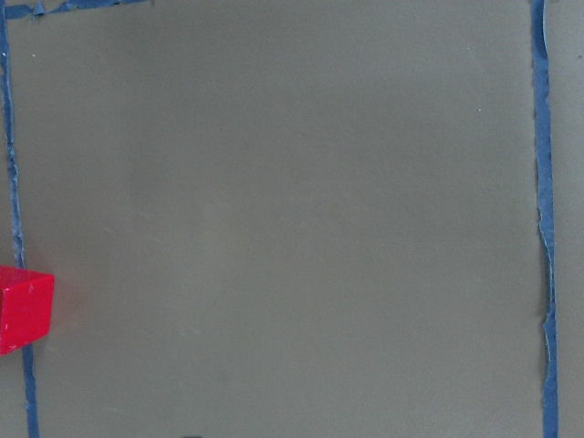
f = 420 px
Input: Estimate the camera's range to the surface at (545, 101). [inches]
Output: 11.3
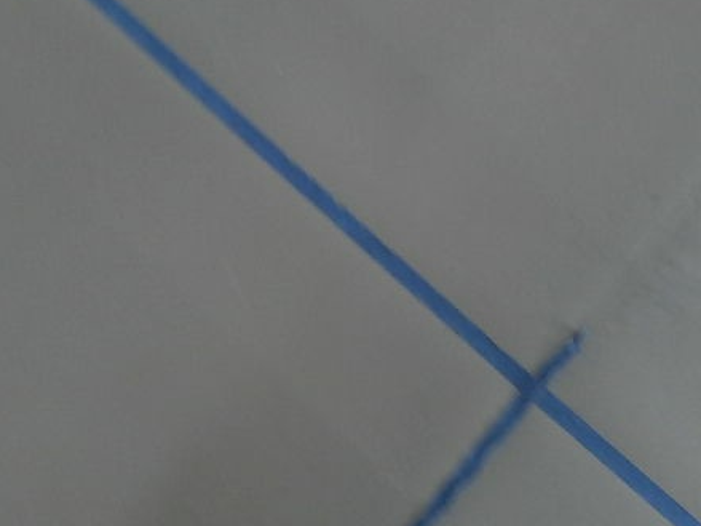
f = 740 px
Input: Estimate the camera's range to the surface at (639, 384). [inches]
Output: 14.7
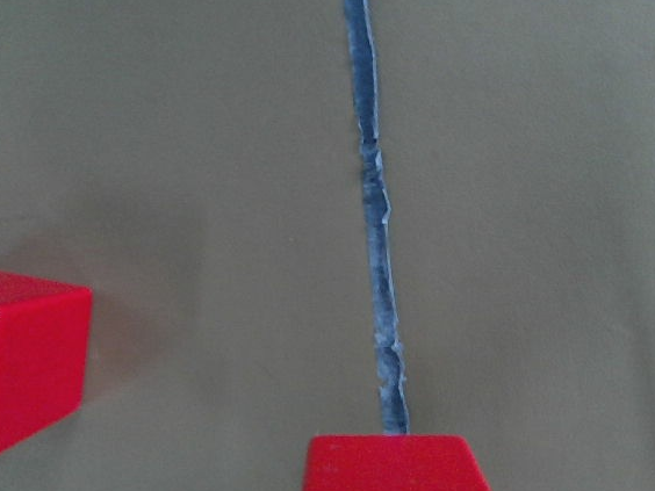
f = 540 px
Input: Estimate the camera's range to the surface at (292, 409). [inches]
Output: 7.9
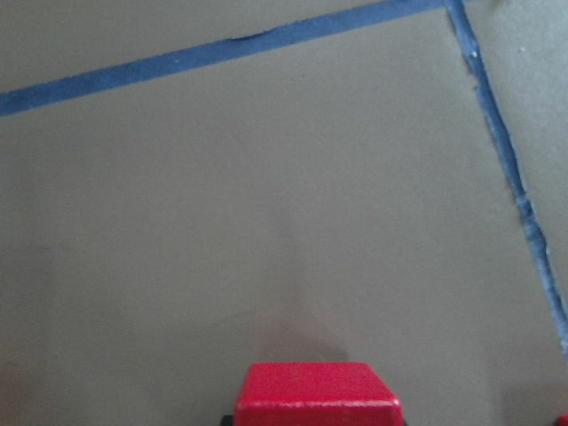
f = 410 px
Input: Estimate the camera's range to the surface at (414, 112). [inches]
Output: 7.6
